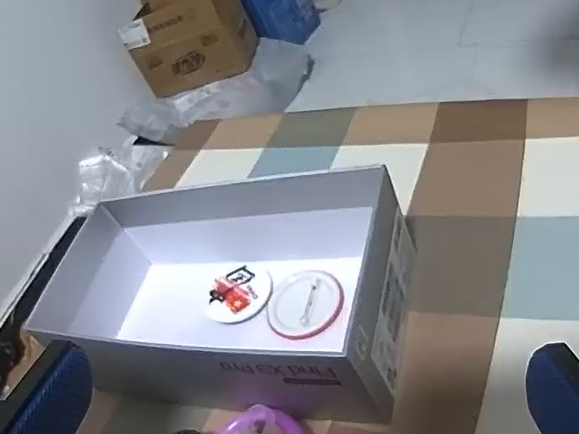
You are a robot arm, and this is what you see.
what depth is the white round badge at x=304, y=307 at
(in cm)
26.4
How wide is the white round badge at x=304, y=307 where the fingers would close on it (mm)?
41
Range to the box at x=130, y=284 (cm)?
31.6
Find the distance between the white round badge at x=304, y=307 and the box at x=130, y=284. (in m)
0.123
